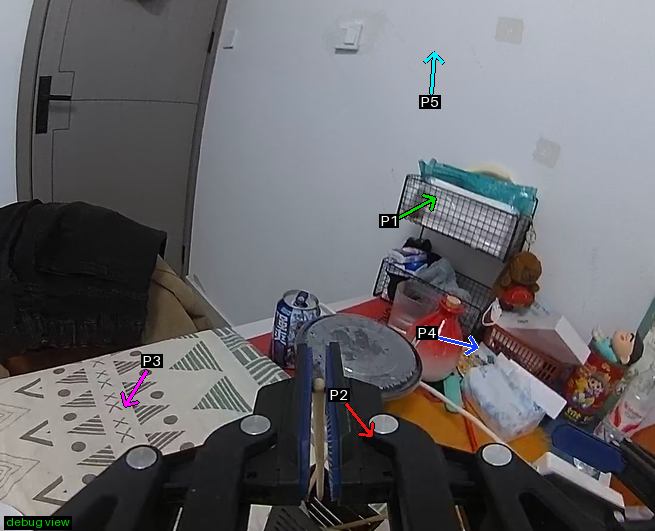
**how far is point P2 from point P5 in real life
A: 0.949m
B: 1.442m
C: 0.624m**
A

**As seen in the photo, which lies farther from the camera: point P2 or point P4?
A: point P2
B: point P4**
B

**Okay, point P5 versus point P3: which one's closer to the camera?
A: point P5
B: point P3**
B

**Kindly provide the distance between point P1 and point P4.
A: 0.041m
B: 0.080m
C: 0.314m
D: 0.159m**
C

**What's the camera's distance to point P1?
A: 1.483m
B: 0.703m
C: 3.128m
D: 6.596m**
B

